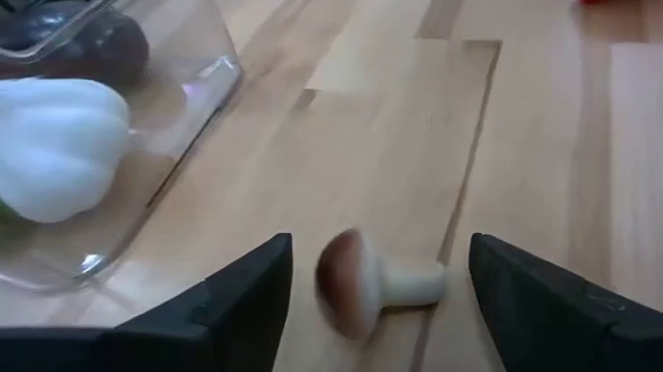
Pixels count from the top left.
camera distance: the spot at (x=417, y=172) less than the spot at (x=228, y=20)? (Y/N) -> Y
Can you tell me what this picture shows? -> A brown-capped mushroom lies on a wooden surface between two dark gripper fingers, with a clear container holding a white garlic bulb and a dark item to the left.
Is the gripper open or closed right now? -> Open
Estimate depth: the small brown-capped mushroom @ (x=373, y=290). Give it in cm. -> 9 centimetres
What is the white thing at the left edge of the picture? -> A garlic bulb
